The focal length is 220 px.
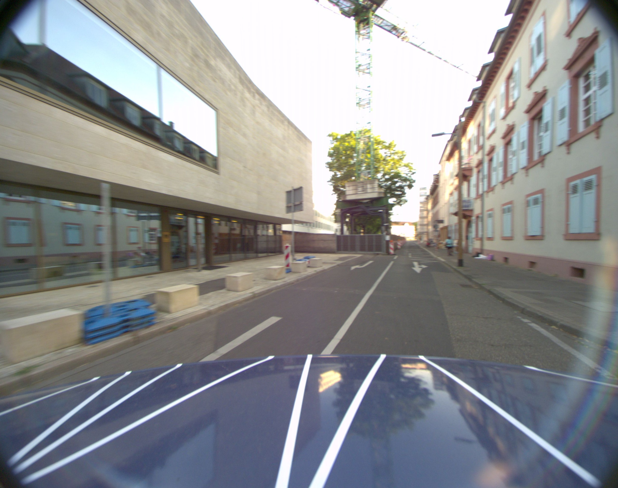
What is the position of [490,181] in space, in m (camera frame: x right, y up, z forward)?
(11.67, 4.22, 14.05)

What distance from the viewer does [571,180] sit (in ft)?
22.5

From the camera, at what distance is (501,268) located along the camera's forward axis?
10620 millimetres

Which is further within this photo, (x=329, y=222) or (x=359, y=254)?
(x=329, y=222)

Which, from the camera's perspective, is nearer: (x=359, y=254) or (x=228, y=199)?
(x=228, y=199)

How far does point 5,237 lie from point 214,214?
69.3m

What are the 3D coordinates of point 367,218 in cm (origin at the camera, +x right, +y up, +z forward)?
(1186, 570, 4508)

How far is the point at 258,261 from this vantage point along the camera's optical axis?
15.7 m

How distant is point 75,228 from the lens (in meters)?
17.9

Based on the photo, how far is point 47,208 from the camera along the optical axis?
16414 millimetres

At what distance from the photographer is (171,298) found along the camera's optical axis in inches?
181

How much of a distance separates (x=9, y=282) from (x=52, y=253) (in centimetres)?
1121

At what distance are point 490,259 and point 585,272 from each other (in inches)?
311

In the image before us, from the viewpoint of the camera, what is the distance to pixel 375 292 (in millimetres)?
6864

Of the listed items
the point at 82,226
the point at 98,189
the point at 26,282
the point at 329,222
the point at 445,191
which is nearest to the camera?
the point at 98,189

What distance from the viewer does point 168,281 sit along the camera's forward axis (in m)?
8.29

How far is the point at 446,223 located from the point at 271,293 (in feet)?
104

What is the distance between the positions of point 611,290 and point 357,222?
3922 cm

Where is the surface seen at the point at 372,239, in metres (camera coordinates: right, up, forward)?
(6.17, 0.65, 21.43)

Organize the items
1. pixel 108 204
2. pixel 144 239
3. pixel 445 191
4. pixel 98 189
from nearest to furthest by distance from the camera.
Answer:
1. pixel 98 189
2. pixel 108 204
3. pixel 144 239
4. pixel 445 191

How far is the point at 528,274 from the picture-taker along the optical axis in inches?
344

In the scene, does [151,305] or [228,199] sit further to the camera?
[228,199]

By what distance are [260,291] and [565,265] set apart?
9990 millimetres
